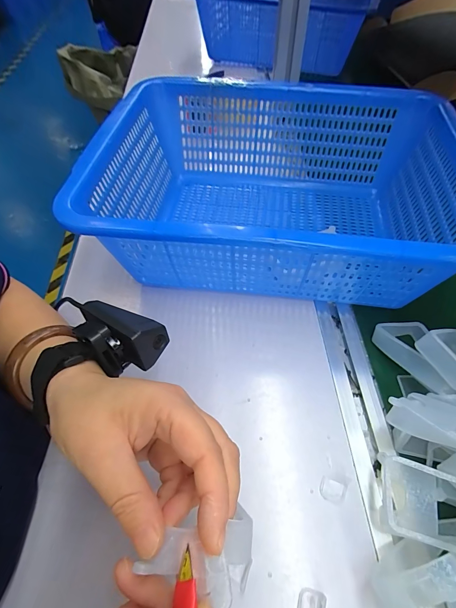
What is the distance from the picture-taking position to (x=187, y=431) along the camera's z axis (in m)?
0.137

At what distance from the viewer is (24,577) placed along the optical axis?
19.8 cm

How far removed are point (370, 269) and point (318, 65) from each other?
2.635 feet

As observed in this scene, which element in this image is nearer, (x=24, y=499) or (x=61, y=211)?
(x=24, y=499)

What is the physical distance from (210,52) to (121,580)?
40.64 inches

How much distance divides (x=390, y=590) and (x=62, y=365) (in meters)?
0.246

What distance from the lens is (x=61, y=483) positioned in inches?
9.33

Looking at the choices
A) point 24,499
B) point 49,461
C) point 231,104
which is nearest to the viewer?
point 24,499

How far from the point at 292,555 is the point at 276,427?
96 millimetres

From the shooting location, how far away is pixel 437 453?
234 millimetres

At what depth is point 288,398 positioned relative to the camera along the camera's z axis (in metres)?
0.281

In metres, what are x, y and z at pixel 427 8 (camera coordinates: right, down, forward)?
(0.500, -0.719, 0.863)

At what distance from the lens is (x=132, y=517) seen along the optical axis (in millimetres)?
126

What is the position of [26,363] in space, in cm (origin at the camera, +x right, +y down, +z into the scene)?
(-14.9, 4.7, 22.1)

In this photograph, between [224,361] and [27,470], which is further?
[224,361]

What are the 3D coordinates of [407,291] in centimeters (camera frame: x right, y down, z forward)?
(18.0, -0.8, 30.3)

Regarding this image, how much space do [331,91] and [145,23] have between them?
1690 millimetres

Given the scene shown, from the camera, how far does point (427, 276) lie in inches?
10.86

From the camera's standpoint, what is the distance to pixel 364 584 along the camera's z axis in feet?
0.614

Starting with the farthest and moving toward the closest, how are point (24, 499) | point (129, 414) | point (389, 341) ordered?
point (389, 341) → point (24, 499) → point (129, 414)

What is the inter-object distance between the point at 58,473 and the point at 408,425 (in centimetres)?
28.9

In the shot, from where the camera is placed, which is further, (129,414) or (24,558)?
(24,558)

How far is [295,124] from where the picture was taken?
1.496 feet
